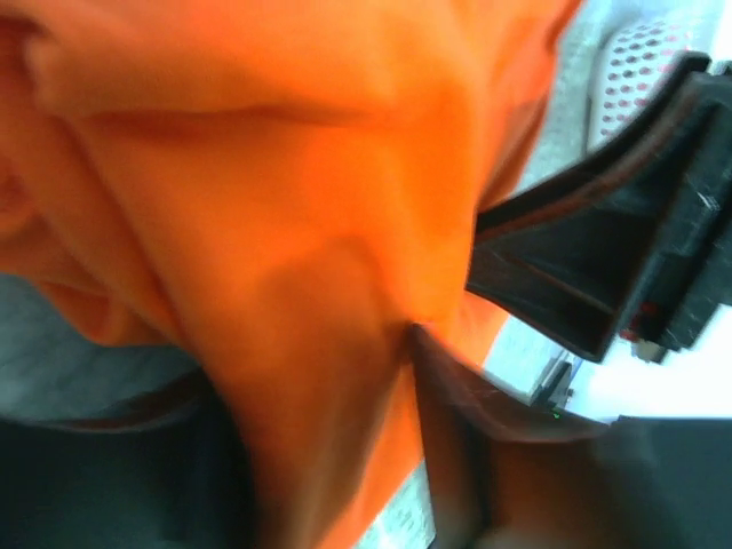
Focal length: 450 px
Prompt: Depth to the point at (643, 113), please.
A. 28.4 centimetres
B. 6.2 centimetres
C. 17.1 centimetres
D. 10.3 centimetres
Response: C

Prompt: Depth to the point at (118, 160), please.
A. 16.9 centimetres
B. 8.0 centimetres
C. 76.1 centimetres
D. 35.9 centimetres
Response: B

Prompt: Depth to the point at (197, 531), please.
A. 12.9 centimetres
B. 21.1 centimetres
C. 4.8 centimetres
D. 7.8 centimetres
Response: D

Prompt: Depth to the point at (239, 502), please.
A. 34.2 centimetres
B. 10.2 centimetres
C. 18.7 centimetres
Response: B

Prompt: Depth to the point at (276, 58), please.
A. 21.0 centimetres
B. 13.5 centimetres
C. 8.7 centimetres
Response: C

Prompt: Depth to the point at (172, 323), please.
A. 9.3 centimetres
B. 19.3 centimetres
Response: A

